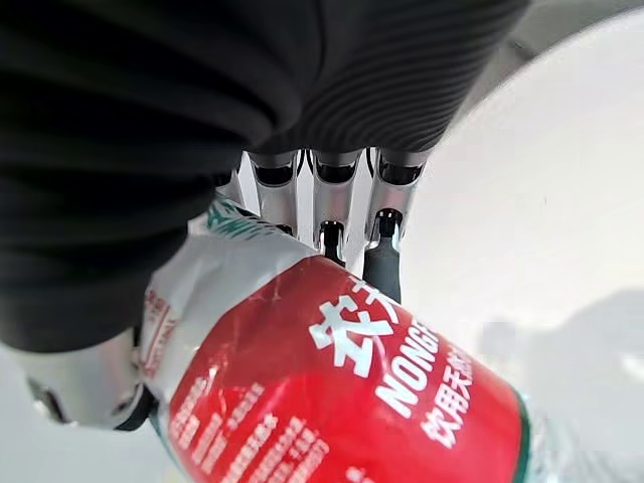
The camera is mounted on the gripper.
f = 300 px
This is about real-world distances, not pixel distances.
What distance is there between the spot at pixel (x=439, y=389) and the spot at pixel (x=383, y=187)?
8.1 cm

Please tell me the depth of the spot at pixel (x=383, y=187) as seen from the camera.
12.6 cm

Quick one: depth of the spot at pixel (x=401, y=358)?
7.3 cm

